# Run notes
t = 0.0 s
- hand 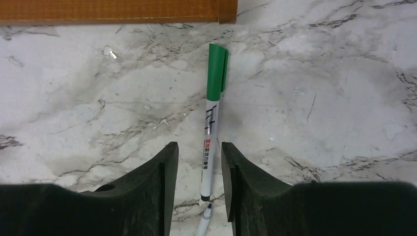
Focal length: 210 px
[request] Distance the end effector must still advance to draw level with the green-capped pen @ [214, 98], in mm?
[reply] 35 mm
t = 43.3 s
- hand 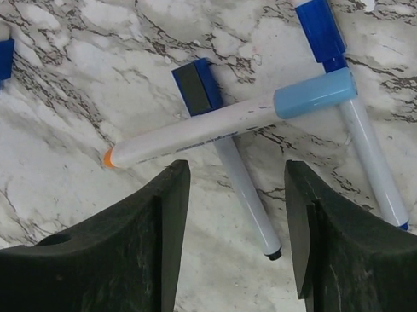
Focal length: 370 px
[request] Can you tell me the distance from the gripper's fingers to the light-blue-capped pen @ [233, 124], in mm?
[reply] 18 mm
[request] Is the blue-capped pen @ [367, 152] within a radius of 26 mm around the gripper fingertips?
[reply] no
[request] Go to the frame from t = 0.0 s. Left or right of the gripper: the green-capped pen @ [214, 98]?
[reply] right
